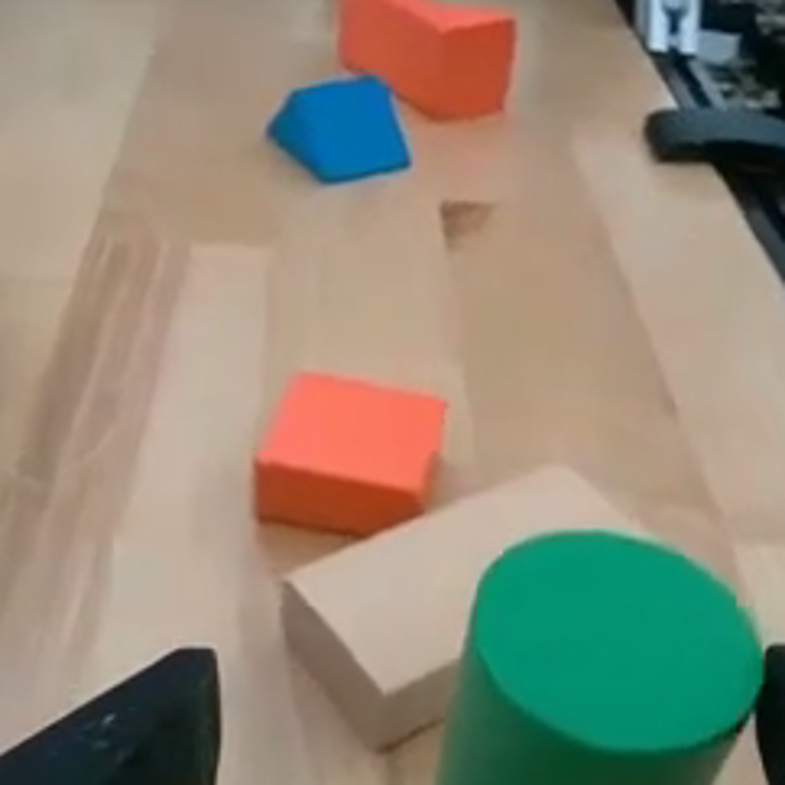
If a photographer sorted just the blue block at (338, 131) and the red-orange block at (348, 449) into near and far layers, would the red-orange block at (348, 449) go in the background or the foreground?
Answer:
The foreground
With y pointing up, when moving the mouse from the red-orange arch to the green cylinder block at (579, 780), is the vertical offset negative or positive?
Answer:
Negative
If a scanner swept across the photo starting from its left edge, which would it reach first, the tan block at (423, 621) or the green cylinder block at (579, 780)?
Answer:
The tan block
To make the red-orange block at (348, 449)'s bounding box enclose the green cylinder block at (579, 780) as well, do you extend it on the right or left side?
Answer:
Right
